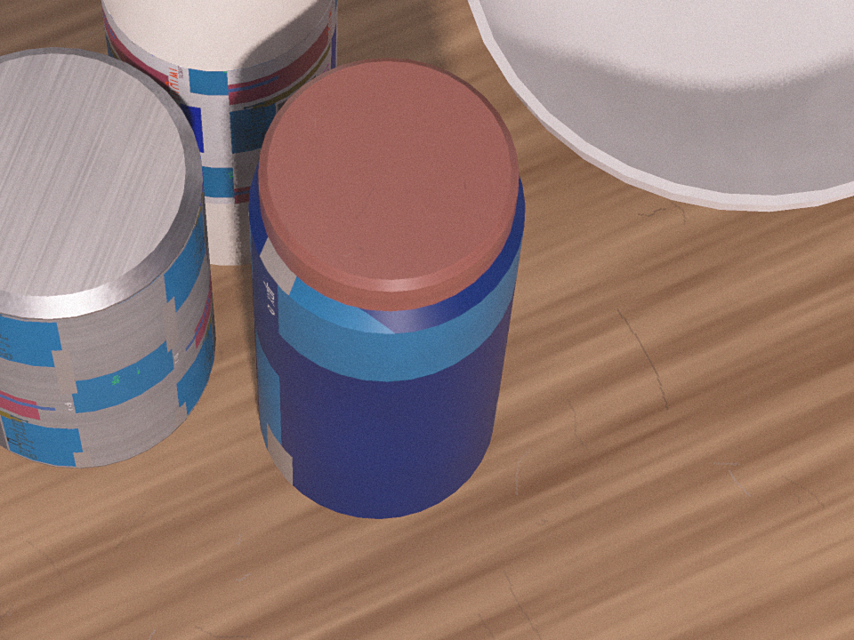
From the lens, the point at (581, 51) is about 854 mm away.
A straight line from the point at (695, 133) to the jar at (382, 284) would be 208 mm long.
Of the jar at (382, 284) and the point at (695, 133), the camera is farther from the point at (695, 133).
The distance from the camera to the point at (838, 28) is 862 mm.
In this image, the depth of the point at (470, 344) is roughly 703 mm.
